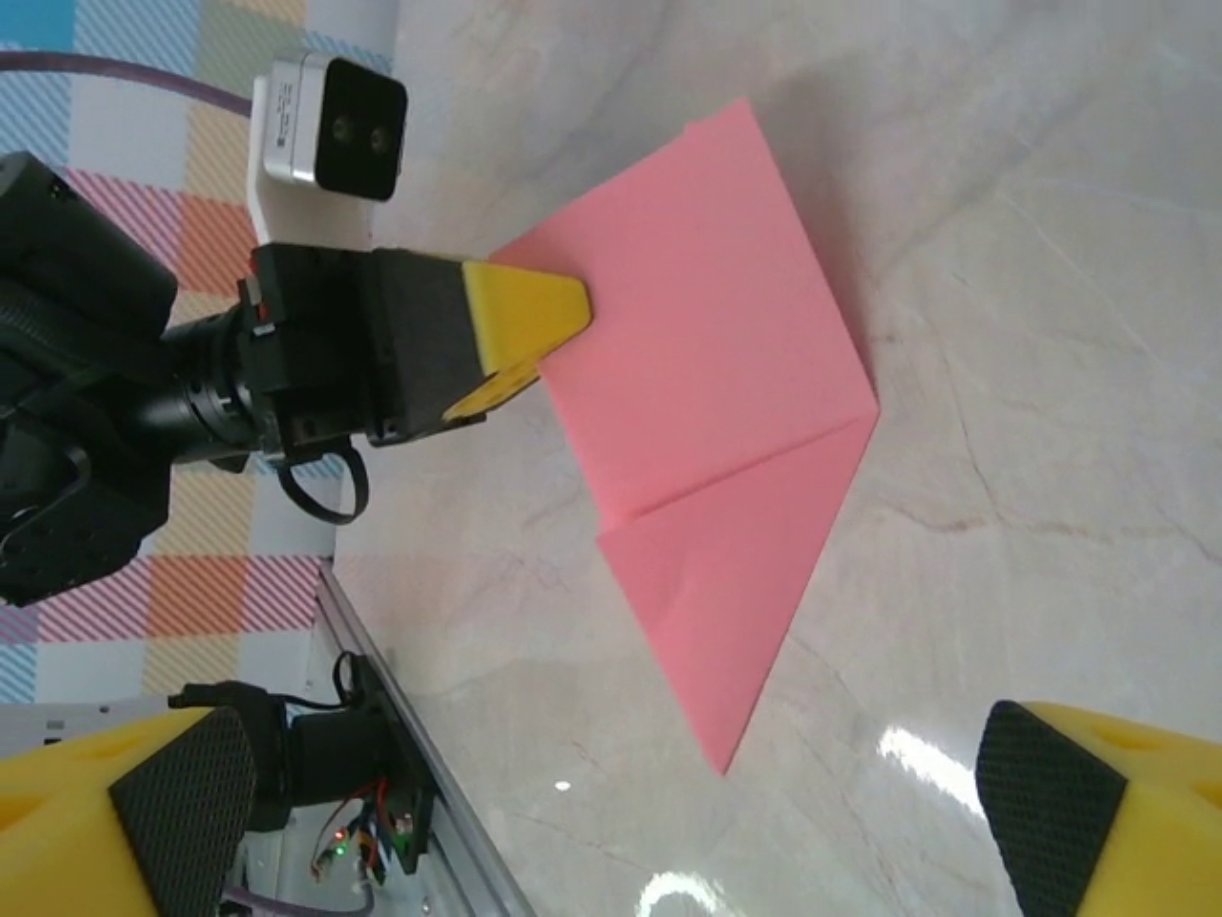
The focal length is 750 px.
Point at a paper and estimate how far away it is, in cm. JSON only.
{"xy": [715, 400], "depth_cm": 22.6}
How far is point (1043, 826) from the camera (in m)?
0.08
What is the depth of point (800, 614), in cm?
22.4
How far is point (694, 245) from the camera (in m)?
0.22
